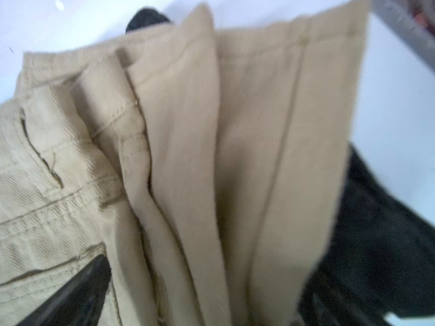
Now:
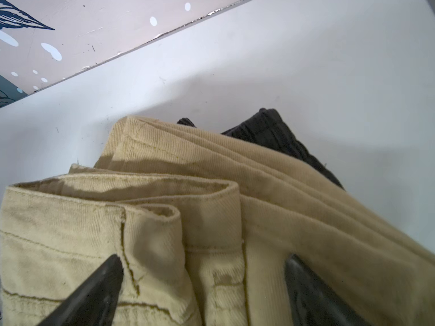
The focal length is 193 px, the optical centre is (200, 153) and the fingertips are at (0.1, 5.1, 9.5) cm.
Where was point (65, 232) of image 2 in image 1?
out of view
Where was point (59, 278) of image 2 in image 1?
out of view
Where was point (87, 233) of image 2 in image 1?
out of view
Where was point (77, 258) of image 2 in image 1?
out of view
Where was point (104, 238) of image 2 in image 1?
[9, 138]
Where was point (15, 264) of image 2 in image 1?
out of view
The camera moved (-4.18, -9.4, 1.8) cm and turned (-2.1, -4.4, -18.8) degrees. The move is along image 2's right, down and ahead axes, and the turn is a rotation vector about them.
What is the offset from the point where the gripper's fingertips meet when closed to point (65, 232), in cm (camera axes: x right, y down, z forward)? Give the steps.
Match in image 1: out of view, so can't triangulate
Estimated depth ~ 11.5 cm
Right of the camera ~ -8.1 cm
Down from the camera ~ 4.4 cm
From the fingertips = (right, down, depth) - fingertips = (-8.1, 4.4, 11.5) - (0.1, 5.1, 9.5) = (-8.2, -0.7, 2.0) cm
Between the fingers? no
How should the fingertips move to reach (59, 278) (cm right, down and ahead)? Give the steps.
Match in image 1: out of view, so can't triangulate
Estimated depth ~ 12.2 cm
Right of the camera ~ -9.0 cm
Down from the camera ~ 7.4 cm
From the fingertips = (right, down, depth) - fingertips = (-9.0, 7.4, 12.2) - (0.1, 5.1, 9.5) = (-9.1, 2.3, 2.7) cm
Between the fingers? no
